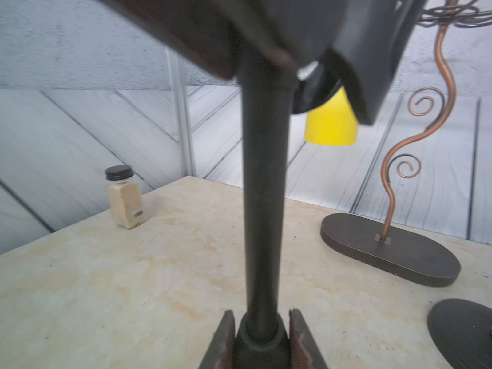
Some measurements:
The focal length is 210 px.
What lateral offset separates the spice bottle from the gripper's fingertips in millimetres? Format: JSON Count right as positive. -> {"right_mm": -251}
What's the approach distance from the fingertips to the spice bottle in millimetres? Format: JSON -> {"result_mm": 266}
